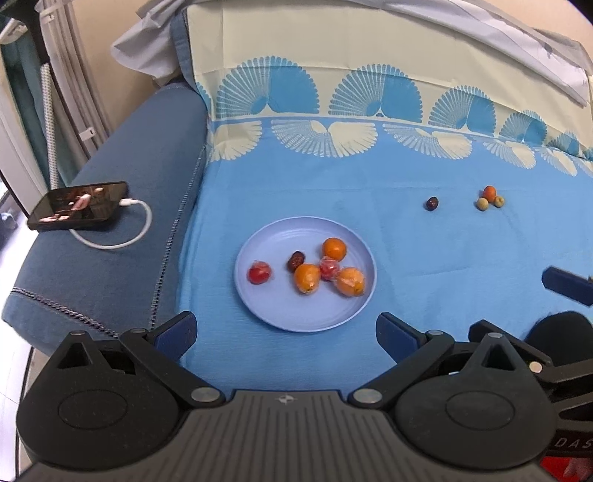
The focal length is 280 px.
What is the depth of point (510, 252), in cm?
40.2
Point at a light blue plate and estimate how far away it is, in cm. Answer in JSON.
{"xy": [259, 315], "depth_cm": 34.1}
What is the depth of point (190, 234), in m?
0.46
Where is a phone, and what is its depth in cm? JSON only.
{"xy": [79, 205], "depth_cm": 27.6}
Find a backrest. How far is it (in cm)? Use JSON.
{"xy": [371, 45], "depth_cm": 54.3}
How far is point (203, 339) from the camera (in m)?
0.34
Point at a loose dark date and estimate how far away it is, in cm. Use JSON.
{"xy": [431, 203], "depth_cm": 47.4}
